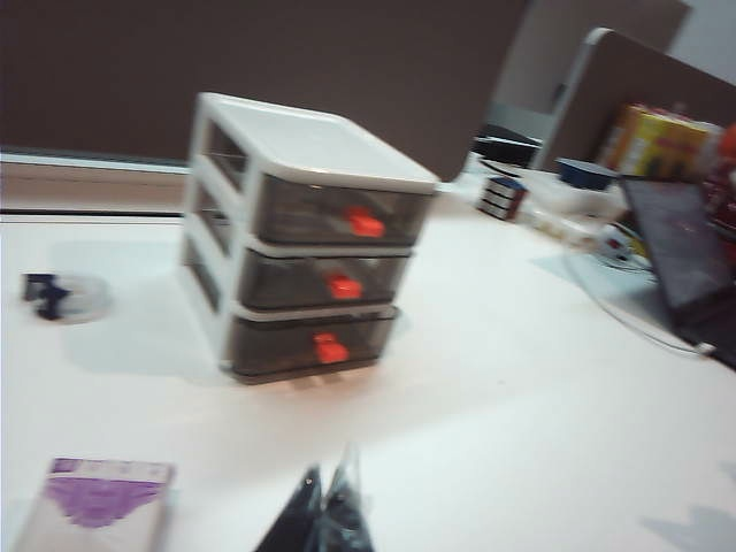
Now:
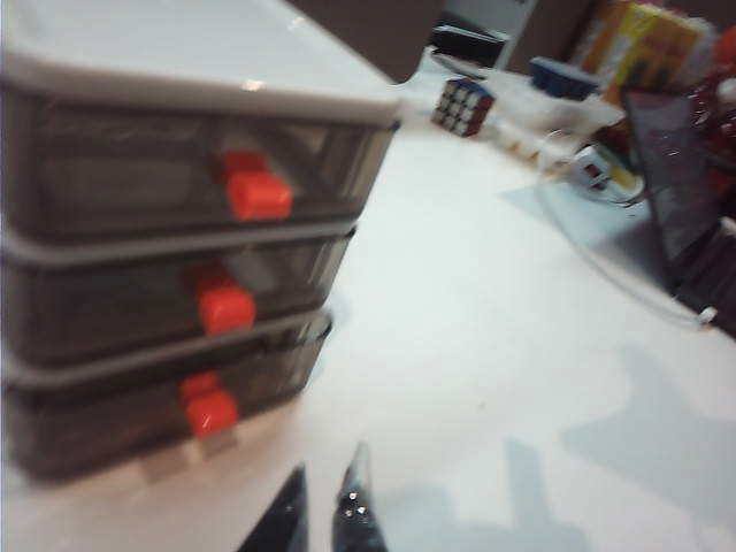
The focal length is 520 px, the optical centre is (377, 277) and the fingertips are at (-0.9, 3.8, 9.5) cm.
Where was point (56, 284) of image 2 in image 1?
[266, 267]
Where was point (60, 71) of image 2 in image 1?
[286, 168]
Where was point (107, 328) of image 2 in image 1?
[285, 294]
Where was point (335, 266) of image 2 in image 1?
[398, 277]
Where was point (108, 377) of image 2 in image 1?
[281, 322]
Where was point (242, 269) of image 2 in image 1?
[350, 274]
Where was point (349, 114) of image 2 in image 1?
[410, 188]
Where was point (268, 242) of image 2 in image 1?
[364, 257]
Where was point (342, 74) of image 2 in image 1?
[406, 170]
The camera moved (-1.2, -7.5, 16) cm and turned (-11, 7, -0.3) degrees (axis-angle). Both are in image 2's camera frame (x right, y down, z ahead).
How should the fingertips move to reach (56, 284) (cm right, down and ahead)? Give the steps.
Match in image 1: (266, 267)
Lens distortion: small
Corrected for the turn = (266, 267) rotated by (11, -7, 0.3) degrees = (194, 162)
Parallax in x = 194 − 56 = 138 px
Pixels from centre = 194 − 377 = -183 px
Depth = (focal length × move right − pixels from centre × move ahead) / parallax = (520 × (-1.2) − (-183) × 16) / 138 = (-624 − (-2928)) / 138 = 2304 / 138 = 16.7 cm
Right of the camera = (x − centre x) × depth / focal length = (56 − 377) × 16.7 / 520 = -10.3 cm
Down from the camera = (y − centre y) × depth / focal length = (284 − 277) × 16.7 / 520 = 0.2 cm
From the fingertips = (right, down, depth) − fingertips = (-10.3, 0.2, 16.7) − (-0.9, 3.8, 9.5) = (-9.4, -3.6, 7.2) cm
Between the fingers? no
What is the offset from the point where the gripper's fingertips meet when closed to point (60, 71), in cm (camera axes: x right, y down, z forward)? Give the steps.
Match in image 1: (286, 168)
Lens distortion: small
Corrected for the turn = (286, 168) rotated by (11, -7, 0.3) degrees = (211, 52)
Parallax in x = 211 − 60 = 151 px
Pixels from centre = 211 − 377 = -166 px
Depth = (focal length × move right − pixels from centre × move ahead) / parallax = (520 × (-1.2) − (-166) × 16) / 151 = (-624 − (-2656)) / 151 = 2032 / 151 = 13.5 cm
Right of the camera = (x − centre x) × depth / focal length = (60 − 377) × 13.5 / 520 = -8.2 cm
Down from the camera = (y − centre y) × depth / focal length = (71 − 277) × 13.5 / 520 = -5.3 cm
From the fingertips = (right, down, depth) − fingertips = (-8.2, -5.3, 13.5) − (-0.9, 3.8, 9.5) = (-7.3, -9.1, 4.0) cm
Between the fingers? no
